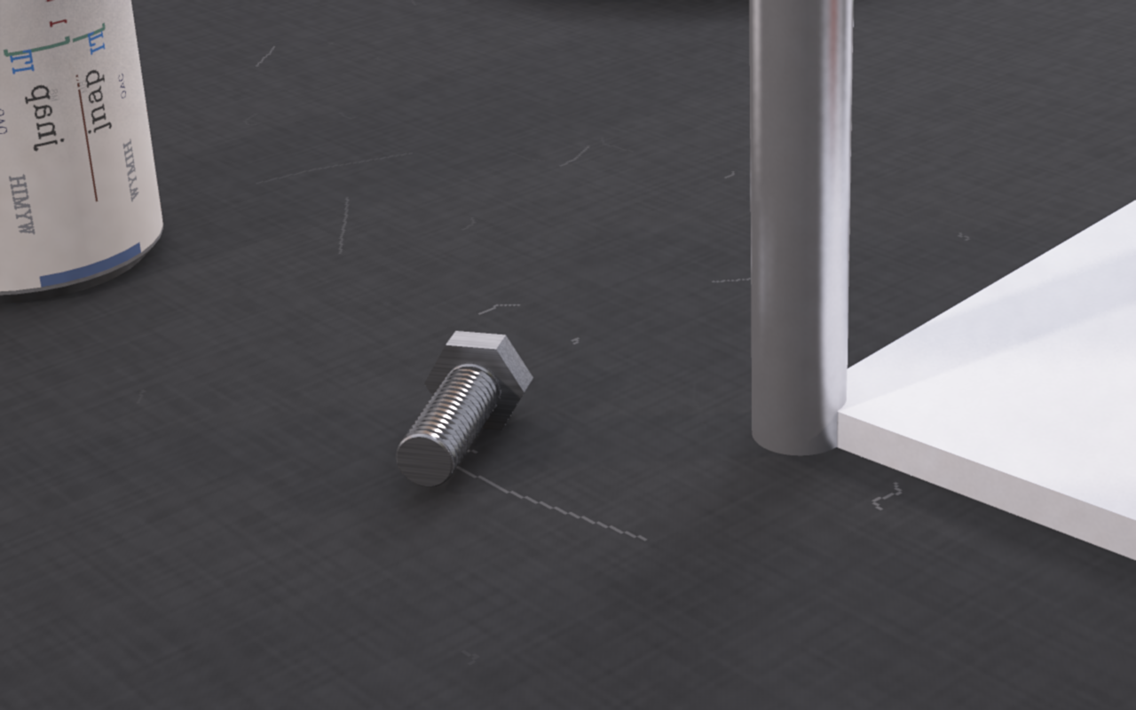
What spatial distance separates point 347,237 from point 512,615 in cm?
18.1

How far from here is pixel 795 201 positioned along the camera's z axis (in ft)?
1.262

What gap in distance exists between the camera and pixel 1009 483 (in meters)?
0.383

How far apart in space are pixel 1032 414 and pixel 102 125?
22.6 centimetres

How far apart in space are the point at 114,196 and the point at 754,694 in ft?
0.748

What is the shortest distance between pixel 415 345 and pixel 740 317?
0.243ft

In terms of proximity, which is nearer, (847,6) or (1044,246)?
(847,6)

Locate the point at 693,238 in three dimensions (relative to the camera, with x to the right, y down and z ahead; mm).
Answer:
(31, -29, 509)

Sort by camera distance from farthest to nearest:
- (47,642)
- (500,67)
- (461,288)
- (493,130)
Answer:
(500,67)
(493,130)
(461,288)
(47,642)

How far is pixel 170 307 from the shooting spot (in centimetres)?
48.6

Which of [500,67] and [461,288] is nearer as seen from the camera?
[461,288]

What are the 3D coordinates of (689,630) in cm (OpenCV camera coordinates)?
(2.1, 4.8, 35.5)

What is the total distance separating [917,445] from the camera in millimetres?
396

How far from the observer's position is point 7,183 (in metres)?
0.475

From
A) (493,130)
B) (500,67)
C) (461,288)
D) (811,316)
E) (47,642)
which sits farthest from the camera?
(500,67)

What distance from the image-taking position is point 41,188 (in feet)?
1.569

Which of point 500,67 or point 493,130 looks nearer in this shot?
point 493,130

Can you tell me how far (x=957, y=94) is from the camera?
1.953 ft

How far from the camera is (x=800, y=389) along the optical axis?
402 millimetres

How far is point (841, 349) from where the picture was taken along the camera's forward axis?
15.84 inches

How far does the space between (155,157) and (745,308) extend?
0.195 meters

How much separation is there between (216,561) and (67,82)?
14.4 centimetres

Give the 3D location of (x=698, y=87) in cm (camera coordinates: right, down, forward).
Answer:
(3.9, -8.0, 61.1)
